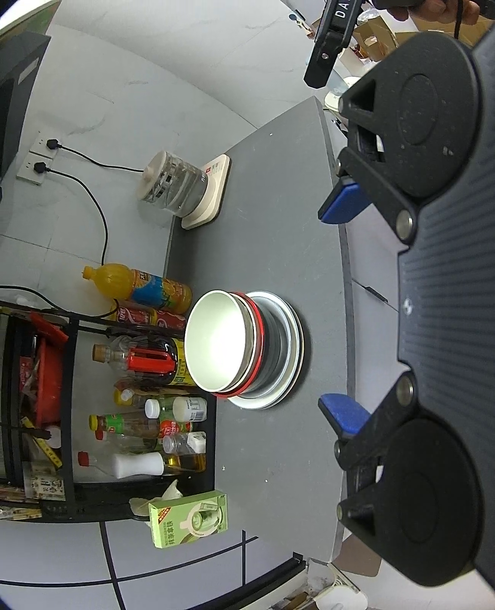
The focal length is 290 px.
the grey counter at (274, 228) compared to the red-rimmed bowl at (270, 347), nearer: red-rimmed bowl
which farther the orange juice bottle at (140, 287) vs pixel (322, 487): orange juice bottle at (140, 287)
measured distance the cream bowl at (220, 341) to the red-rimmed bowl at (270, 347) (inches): 4
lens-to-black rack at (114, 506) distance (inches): 18
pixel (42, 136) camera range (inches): 21
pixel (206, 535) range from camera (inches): 17
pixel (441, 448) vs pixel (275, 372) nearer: pixel (441, 448)
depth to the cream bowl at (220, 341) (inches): 19
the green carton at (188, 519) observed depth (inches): 16
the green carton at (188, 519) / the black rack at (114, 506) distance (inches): 8
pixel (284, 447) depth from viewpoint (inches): 17
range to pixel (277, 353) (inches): 16
